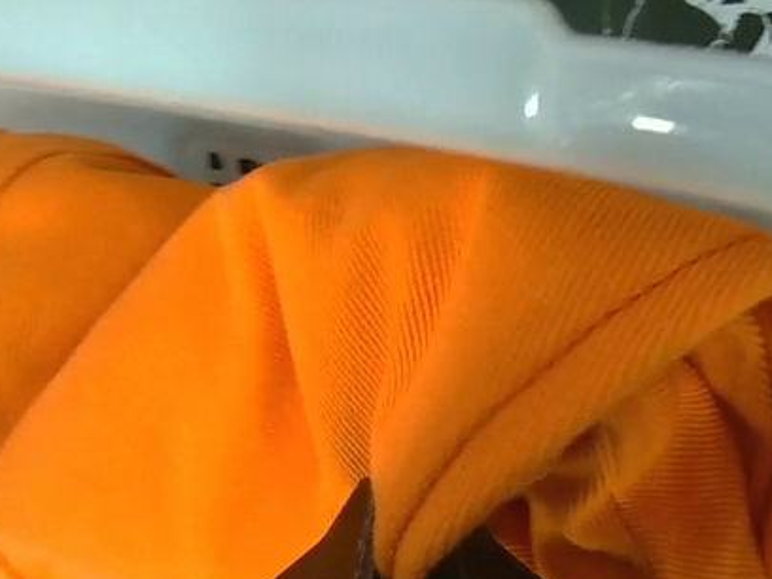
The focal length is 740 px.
[request] From where this photo was taken, how far away is the white basket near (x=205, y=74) (m)? A rough figure will do. Leave out the unit.
[reply] 0.10
[request] With a tolerance of 0.04 m, is the gripper pointed at the white basket? (yes/no)
[reply] No
